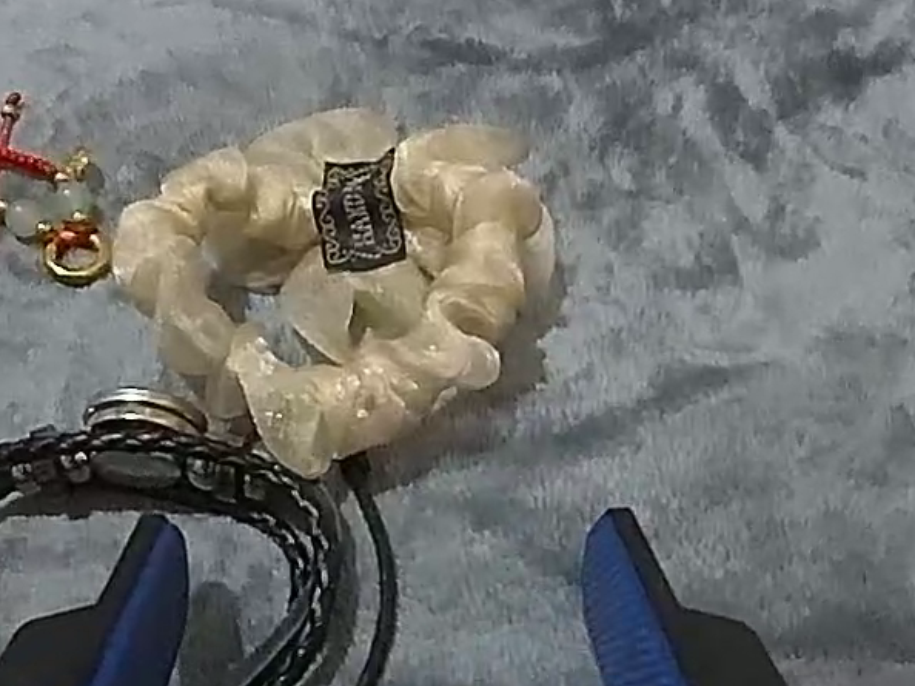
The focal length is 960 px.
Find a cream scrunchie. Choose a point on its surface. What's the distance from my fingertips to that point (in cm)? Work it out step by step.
Where the fingertips would meet: at (384, 563), depth ≈ 12.9 cm
Cream scrunchie: at (405, 338), depth ≈ 14.0 cm
Ahead = object depth - fingertip depth = 14.0 - 12.9 = 1.1 cm
Right of the fingertips ≈ 0.3 cm
Down from the fingertips ≈ -3.1 cm
Straight-line distance = √(ahead² + right² + down²) = √(1.1² + 0.3² + (-3.1)²) = 3.3 cm
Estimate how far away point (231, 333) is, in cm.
14.3
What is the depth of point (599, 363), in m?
0.159
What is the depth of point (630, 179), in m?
0.196
